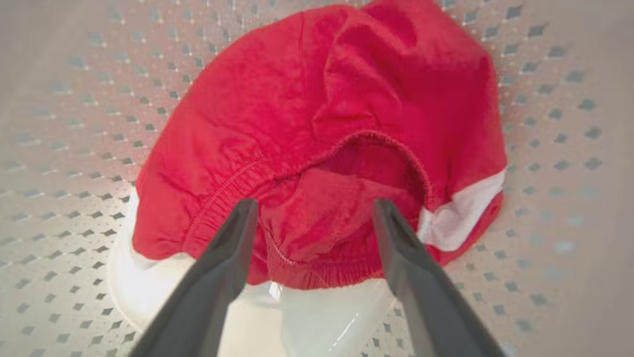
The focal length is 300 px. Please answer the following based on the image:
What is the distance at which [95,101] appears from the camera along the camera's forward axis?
15.6 cm

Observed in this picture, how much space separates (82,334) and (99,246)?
5.7 centimetres

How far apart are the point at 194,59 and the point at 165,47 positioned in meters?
0.023

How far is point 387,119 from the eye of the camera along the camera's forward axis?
0.160m

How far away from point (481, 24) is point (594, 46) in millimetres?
46

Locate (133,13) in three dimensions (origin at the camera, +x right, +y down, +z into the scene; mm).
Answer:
(-87, -78, 143)

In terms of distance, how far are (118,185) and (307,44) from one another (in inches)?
6.13

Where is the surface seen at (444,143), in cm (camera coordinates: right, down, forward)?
(6.7, -1.8, 15.5)

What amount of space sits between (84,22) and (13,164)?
72 millimetres

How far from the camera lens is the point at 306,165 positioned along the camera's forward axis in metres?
0.166

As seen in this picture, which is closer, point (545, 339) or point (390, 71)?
point (545, 339)

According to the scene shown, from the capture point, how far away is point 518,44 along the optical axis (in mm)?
130

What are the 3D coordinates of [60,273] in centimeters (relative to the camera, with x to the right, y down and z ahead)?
(-15.8, 5.9, 18.2)

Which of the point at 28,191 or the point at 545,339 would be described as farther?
the point at 28,191

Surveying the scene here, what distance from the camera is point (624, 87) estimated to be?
0.100 metres

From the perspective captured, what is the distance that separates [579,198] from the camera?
11.3 centimetres

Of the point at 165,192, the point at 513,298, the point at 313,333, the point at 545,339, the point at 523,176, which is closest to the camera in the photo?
the point at 545,339

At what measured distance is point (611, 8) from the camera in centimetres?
9.5

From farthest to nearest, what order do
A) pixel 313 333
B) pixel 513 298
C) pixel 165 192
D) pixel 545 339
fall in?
pixel 313 333
pixel 165 192
pixel 513 298
pixel 545 339

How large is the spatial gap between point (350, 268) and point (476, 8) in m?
0.136

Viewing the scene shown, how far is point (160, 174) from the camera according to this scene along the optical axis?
0.577 feet

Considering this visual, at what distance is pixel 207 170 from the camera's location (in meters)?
0.172

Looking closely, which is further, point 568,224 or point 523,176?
point 523,176
